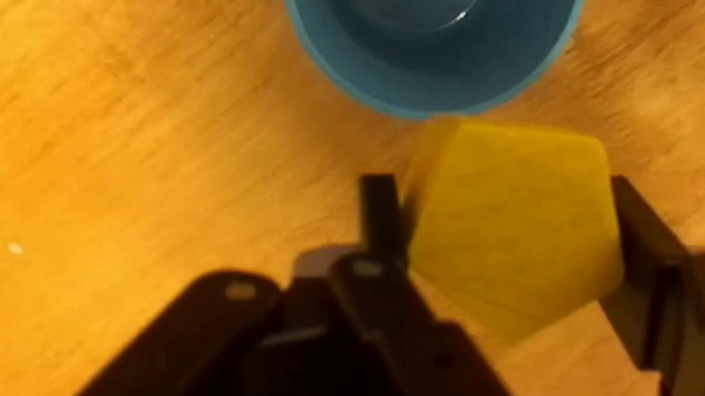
Q1. I'd like the distance from the camera to the surface at (534, 156). (in inches)
A1. ~5.7 inches

Q2. How much larger is the depth of the surface at (589, 40) than that of the surface at (272, 373) (inches)?
A2. ~6.7 inches

Q3. Can you tell if the surface at (121, 131) is more than 6 inches away from the camera? (yes/no)
A3. yes

Q4. Estimate the distance between the camera and the surface at (633, 300). (in inches)
A4. ~5.6 inches

